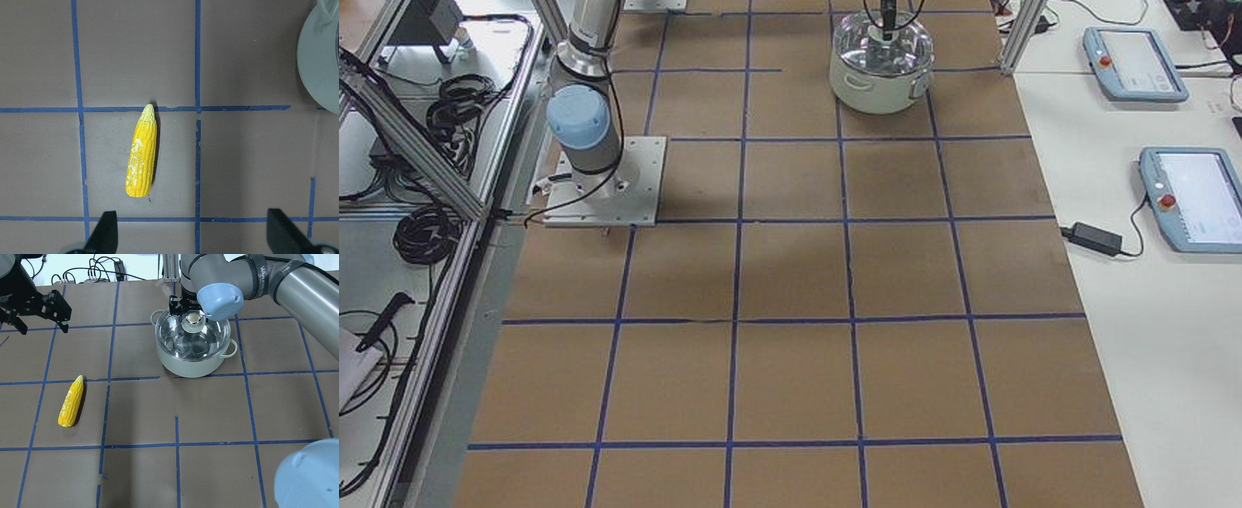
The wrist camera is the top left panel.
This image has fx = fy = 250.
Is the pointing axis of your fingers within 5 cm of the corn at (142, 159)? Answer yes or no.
no
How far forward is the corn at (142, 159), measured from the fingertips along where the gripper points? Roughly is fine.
12 in forward.
